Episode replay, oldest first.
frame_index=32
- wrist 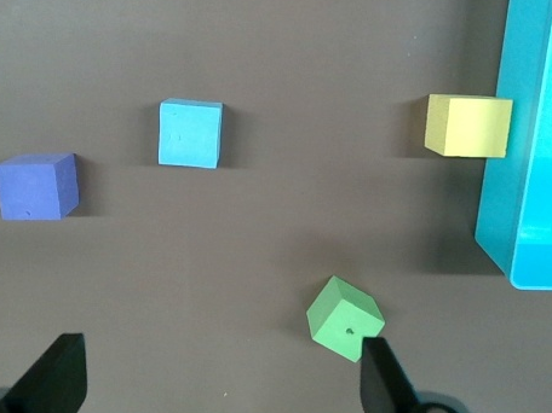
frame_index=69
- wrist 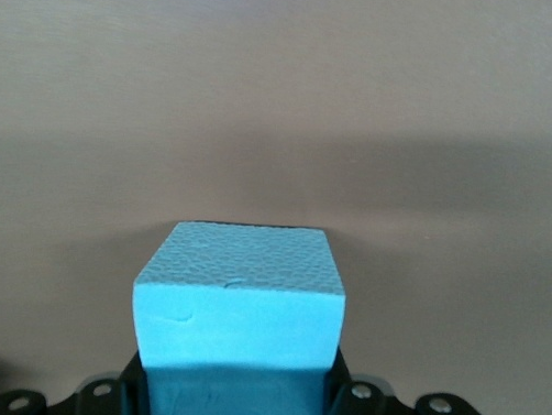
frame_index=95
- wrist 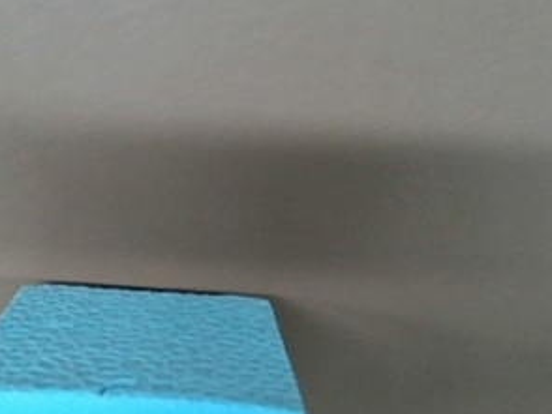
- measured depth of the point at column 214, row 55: 17.6 cm
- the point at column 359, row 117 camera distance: 18.4 cm
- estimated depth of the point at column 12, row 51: 17.1 cm
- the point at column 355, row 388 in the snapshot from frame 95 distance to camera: 20.0 cm
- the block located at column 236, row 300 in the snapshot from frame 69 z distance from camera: 12.3 cm
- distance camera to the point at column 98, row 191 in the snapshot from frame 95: 18.1 cm
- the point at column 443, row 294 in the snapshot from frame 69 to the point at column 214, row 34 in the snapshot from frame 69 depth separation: 3.0 cm
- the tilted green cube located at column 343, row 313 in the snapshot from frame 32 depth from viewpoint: 53.0 cm
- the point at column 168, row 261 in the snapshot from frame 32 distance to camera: 56.5 cm
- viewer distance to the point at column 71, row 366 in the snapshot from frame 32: 14.0 cm
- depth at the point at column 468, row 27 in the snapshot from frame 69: 15.9 cm
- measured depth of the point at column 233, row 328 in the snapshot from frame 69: 12.5 cm
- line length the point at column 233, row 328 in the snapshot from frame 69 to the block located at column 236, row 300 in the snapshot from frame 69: 0.9 cm
